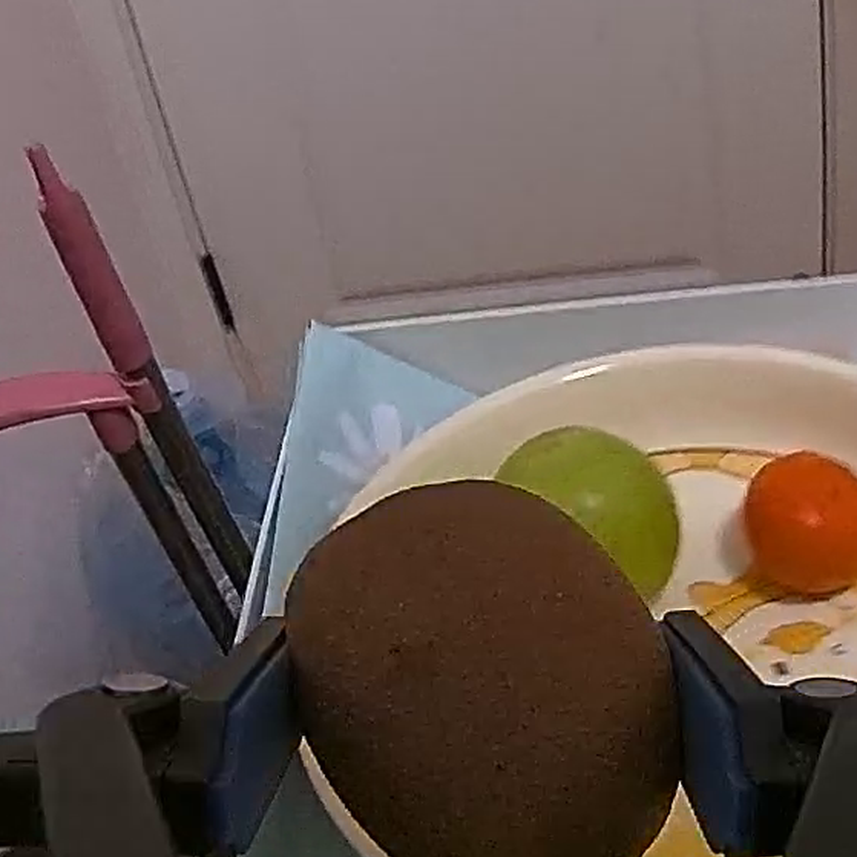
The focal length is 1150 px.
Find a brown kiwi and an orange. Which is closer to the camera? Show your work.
Brown kiwi: pixel (485, 693), depth ~ 12.3 cm
Orange: pixel (808, 512), depth ~ 28.9 cm
Compare the depths: 12.3 < 28.9
Closer: brown kiwi
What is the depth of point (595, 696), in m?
0.124
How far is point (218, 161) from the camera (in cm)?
131.7
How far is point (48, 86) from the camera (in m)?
1.135
